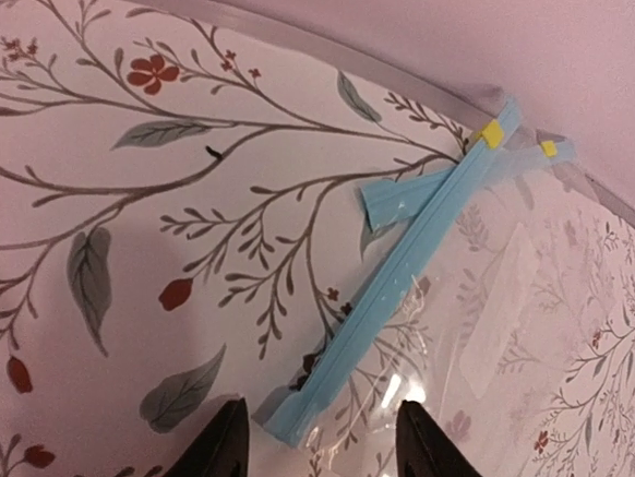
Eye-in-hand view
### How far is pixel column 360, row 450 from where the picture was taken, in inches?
4.4 inches

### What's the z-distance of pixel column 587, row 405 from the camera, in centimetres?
18.2 centimetres

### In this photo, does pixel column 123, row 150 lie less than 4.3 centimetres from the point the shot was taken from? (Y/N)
N

